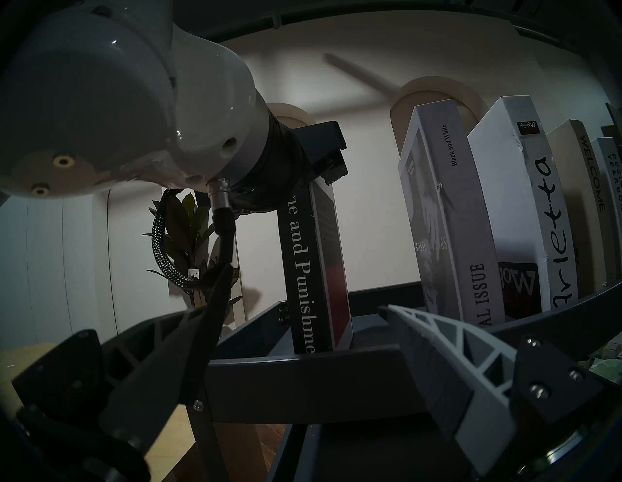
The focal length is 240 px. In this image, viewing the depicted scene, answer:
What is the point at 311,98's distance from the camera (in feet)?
5.46

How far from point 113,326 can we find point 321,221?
8.191 feet

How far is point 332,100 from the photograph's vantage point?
5.396 feet

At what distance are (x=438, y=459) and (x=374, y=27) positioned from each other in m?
2.55

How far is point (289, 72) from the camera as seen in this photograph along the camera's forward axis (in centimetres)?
170.7

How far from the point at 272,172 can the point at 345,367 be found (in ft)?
0.51

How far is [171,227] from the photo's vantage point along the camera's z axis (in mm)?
1365

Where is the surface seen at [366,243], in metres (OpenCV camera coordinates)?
(0.380, 0.011, 1.524)

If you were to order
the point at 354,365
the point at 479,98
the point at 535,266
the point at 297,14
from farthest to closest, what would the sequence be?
the point at 297,14 > the point at 479,98 > the point at 535,266 > the point at 354,365

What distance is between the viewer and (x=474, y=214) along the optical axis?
197mm

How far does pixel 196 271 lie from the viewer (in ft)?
4.97

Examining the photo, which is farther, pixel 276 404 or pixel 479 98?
pixel 479 98

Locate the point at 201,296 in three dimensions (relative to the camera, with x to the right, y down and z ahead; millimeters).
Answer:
(-705, 362, 1524)

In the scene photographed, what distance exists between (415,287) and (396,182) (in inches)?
47.69

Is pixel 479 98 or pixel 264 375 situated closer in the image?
pixel 264 375

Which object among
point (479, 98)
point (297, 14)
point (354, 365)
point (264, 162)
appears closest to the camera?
point (264, 162)

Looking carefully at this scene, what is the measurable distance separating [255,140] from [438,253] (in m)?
0.22

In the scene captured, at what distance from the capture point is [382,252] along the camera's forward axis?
1.50m

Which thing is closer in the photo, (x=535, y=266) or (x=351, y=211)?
(x=535, y=266)

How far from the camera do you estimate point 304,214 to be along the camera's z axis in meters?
0.24

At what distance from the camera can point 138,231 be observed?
194.1cm

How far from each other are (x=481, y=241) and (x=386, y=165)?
150.3 cm

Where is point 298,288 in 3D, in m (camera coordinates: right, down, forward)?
(-0.009, 0.048, 0.242)
